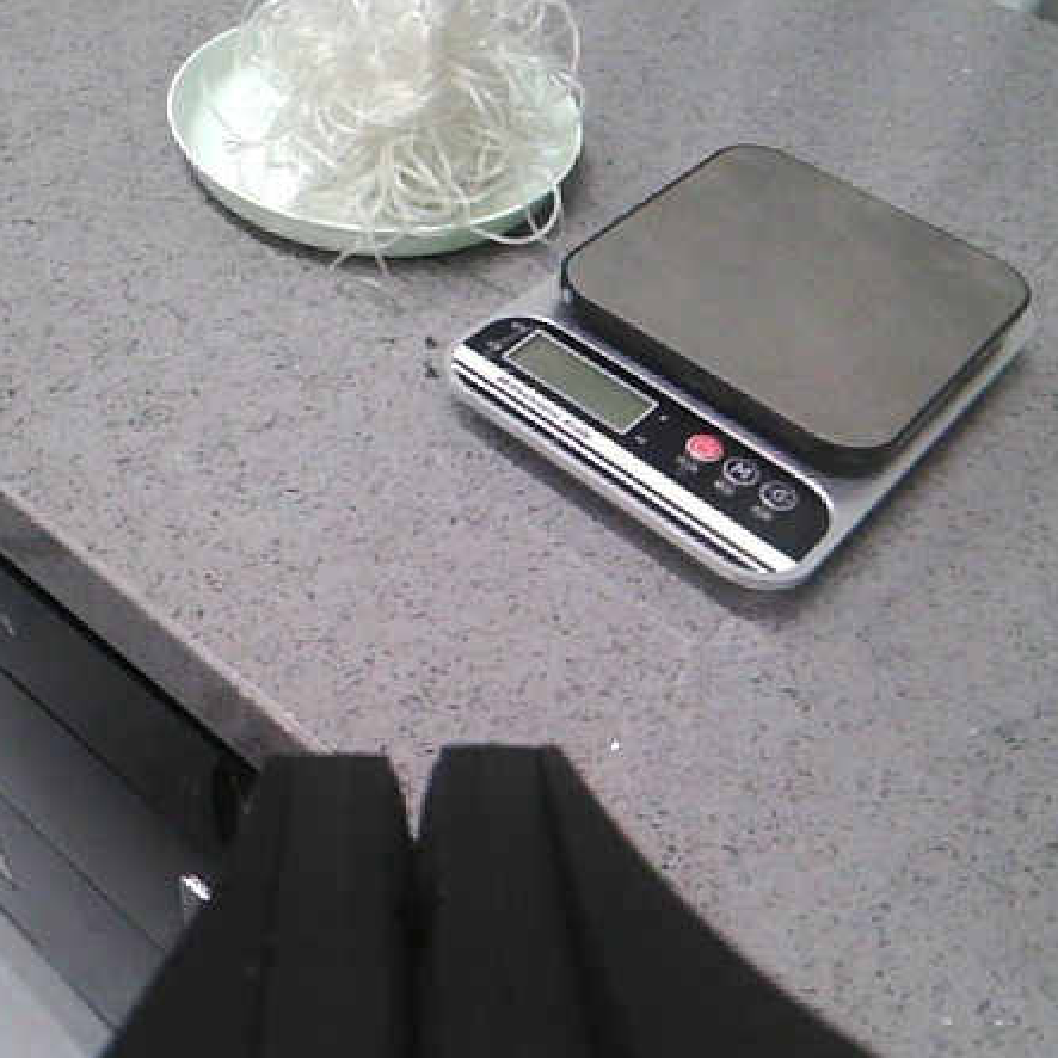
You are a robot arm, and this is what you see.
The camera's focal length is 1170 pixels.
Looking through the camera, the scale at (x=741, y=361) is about 40.9 centimetres away.
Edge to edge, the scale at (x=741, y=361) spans 14.2 centimetres.
